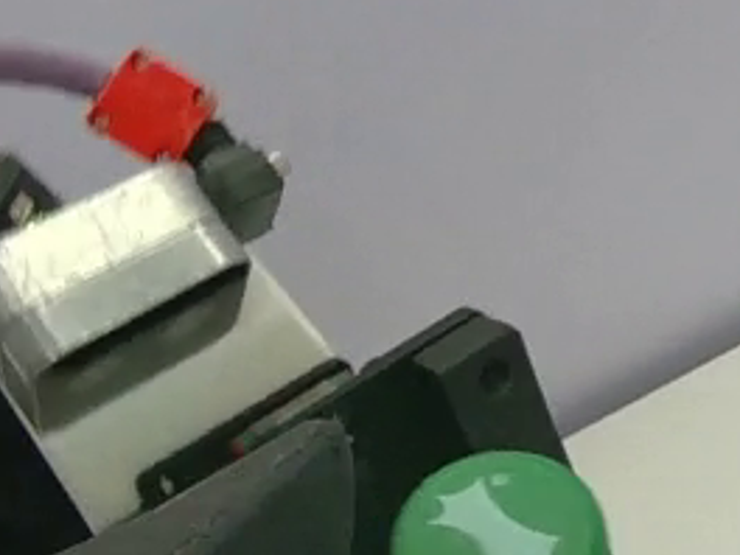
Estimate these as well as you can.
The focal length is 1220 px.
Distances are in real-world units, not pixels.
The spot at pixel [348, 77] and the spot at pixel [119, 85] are 467 millimetres apart.
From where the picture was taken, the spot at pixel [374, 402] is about 266 millimetres away.
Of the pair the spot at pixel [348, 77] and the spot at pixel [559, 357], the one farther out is the spot at pixel [559, 357].
